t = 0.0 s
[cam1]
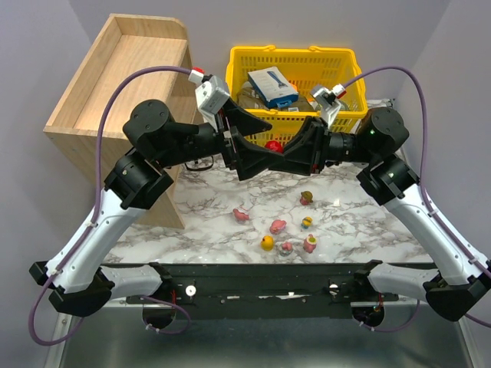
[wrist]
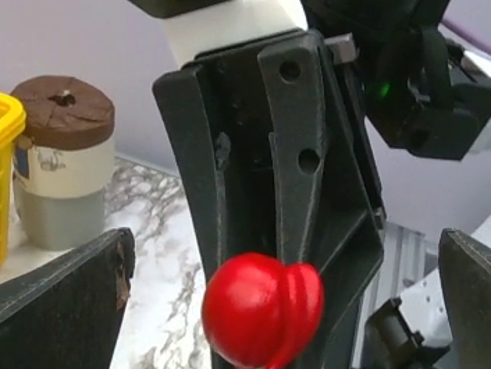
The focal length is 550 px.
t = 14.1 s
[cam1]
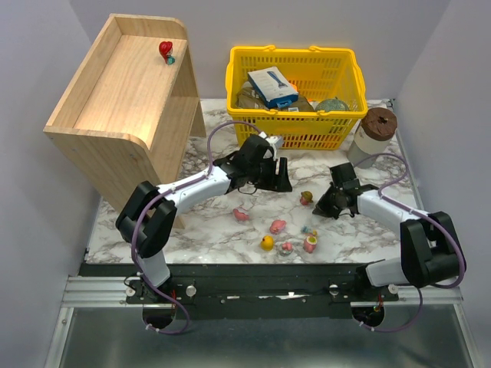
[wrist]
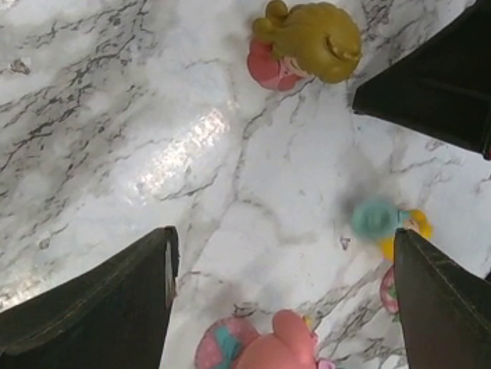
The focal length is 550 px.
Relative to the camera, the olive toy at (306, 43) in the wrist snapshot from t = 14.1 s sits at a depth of 0.221 m.
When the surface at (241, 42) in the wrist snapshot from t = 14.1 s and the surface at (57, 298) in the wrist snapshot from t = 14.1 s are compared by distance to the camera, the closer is the surface at (57, 298) in the wrist snapshot from t = 14.1 s.
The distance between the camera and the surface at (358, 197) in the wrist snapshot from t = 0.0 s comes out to 0.220 m.
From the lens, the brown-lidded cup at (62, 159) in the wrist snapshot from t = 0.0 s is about 0.648 m away.
